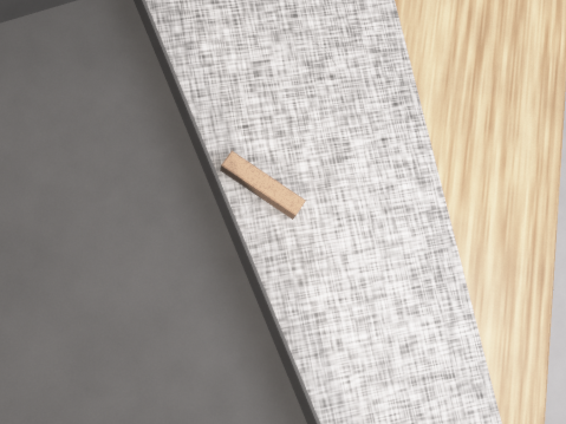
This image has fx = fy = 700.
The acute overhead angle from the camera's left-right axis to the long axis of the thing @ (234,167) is 33°.
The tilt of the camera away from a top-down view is 14°.
